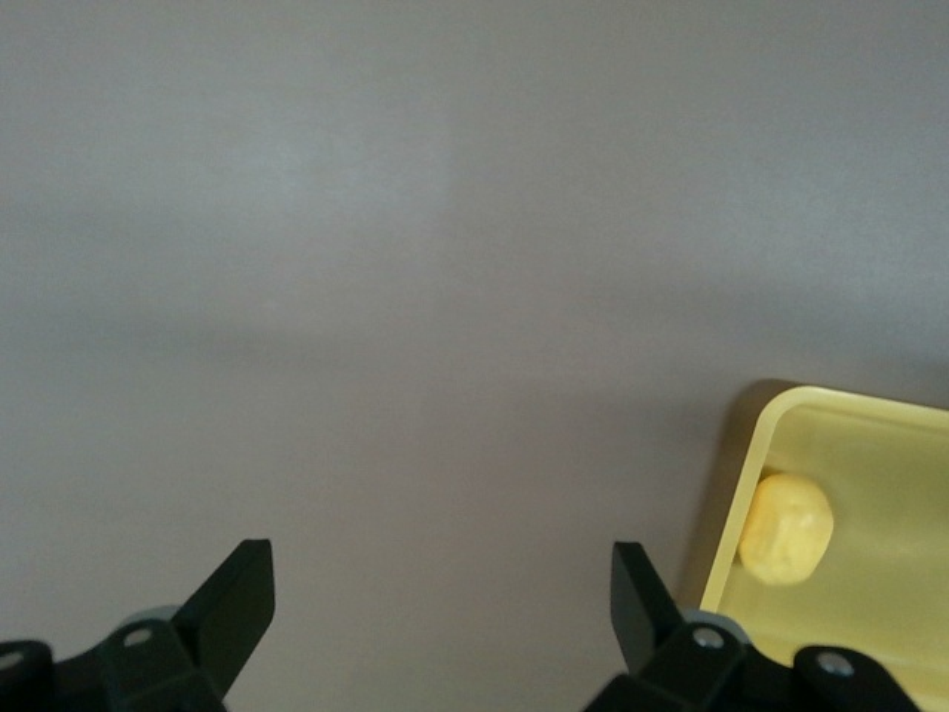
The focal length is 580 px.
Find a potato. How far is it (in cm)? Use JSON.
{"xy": [786, 527], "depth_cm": 43.7}
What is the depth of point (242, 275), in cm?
48.3
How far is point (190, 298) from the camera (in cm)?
49.3
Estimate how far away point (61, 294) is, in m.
0.505
